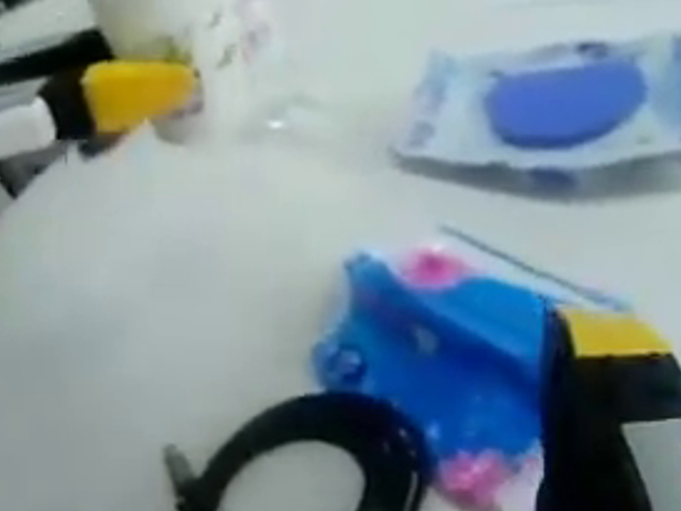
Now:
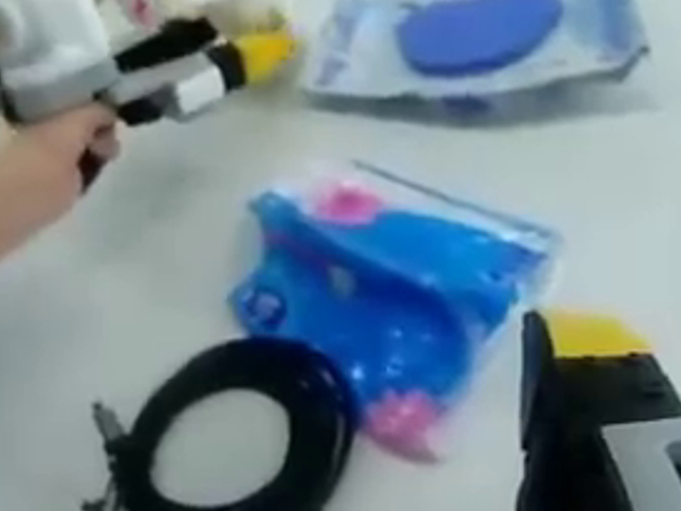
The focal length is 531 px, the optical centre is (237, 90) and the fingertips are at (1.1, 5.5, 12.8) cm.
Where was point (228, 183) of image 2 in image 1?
[313, 240]
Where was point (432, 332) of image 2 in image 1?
[510, 397]
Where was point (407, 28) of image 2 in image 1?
[495, 97]
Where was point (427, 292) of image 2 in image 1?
[508, 358]
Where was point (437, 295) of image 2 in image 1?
[517, 361]
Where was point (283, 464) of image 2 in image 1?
out of view
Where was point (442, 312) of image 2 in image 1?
[521, 378]
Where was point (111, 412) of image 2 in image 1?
[182, 456]
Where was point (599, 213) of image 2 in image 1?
[679, 290]
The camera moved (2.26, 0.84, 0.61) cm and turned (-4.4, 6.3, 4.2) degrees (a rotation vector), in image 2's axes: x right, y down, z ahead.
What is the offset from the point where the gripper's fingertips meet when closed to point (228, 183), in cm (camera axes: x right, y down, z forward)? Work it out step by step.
In image 1: (313, 240)
Lens distortion: too large to triangulate
Depth by eye ≈ 32.3 cm
Right of the camera = (x - centre x) × depth / focal length = (228 - 237) × 32.3 / 531 = -0.5 cm
Down from the camera = (y - centre y) × depth / focal length = (183 - 90) × 32.3 / 531 = 5.7 cm
From the fingertips = (right, down, depth) - fingertips = (-0.5, 5.7, 32.3) - (1.1, 5.5, 12.8) = (-1.6, 0.2, 19.5) cm
Between the fingers? no
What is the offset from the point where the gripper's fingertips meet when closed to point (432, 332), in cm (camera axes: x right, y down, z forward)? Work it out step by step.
In image 1: (510, 397)
Lens distortion: too large to triangulate
Depth by eye ≈ 17.7 cm
Right of the camera ≈ 7.4 cm
Down from the camera ≈ 9.3 cm
From the fingertips = (right, down, depth) - fingertips = (7.4, 9.3, 17.7) - (1.1, 5.5, 12.8) = (6.3, 3.8, 4.9) cm
Between the fingers? no
